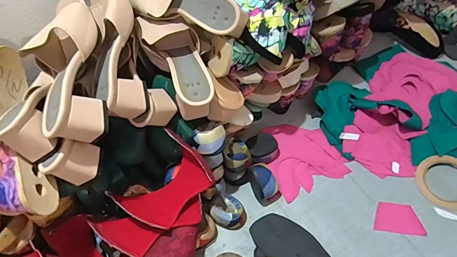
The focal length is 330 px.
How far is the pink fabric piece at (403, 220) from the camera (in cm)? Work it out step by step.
Edges: (373, 225), (427, 232)
Real span ~ 9.3 cm
Span in the image = sqrt((427 - 373)**2 + (232 - 225)**2) = 54 px
Distance from the camera = focal length * real span / span in the image = 330 * 9.3 / 54 = 56.8 cm
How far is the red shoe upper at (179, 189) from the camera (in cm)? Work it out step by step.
Edges: (194, 149), (136, 219)
Real span ~ 14.0 cm
Span in the image = sqrt((194 - 136)**2 + (219 - 149)**2) = 91 px
Distance from the camera = focal length * real span / span in the image = 330 * 14.0 / 91 = 50.8 cm
